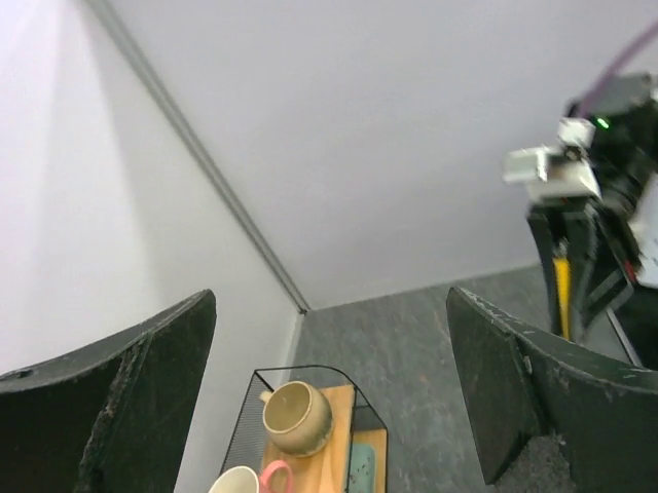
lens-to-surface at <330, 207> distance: 0.973 m.
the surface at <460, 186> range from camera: 0.888 m.
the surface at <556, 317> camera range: 0.371 m.
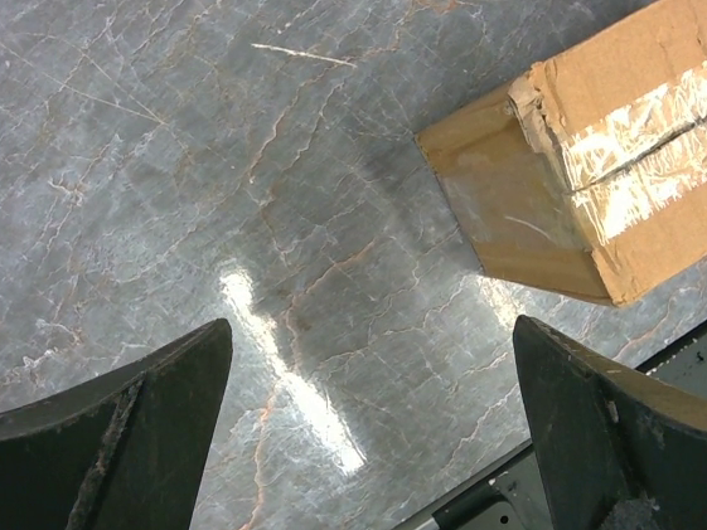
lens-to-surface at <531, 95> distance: 0.196 m.
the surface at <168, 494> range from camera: 0.107 m.
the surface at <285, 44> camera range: 0.322 m.
